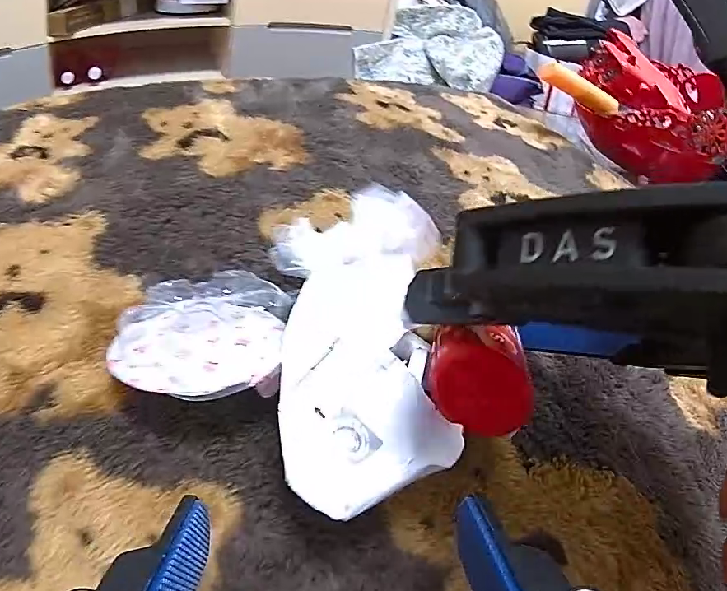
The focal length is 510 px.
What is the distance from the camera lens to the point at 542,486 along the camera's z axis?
0.167 metres

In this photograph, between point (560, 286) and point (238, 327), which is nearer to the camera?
point (560, 286)

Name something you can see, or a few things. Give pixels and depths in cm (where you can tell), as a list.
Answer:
- low TV cabinet [140,19]: 119.1 cm
- white wrapper [354,406]: 13.4 cm
- clear round lid [198,344]

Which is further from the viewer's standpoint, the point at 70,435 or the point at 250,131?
the point at 250,131

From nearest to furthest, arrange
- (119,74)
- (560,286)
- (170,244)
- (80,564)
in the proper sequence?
(560,286) < (80,564) < (170,244) < (119,74)

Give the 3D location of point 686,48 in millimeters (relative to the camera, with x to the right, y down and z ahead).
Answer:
(1231, -1003, 1497)

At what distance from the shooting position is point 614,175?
1.458 feet

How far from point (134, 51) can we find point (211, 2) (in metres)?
0.268

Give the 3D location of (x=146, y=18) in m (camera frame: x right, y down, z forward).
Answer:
(-0.589, -0.812, 1.192)

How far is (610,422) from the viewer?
19.7 cm

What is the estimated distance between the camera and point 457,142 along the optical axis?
0.395 m

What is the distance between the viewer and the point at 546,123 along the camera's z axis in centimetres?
51.6

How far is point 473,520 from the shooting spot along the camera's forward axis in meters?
0.101

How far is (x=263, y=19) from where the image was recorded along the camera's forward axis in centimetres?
126.9

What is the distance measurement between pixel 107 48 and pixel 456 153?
4.310 feet

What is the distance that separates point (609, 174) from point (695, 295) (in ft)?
1.416

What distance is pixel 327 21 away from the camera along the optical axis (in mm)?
1345

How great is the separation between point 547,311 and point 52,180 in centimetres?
28.3
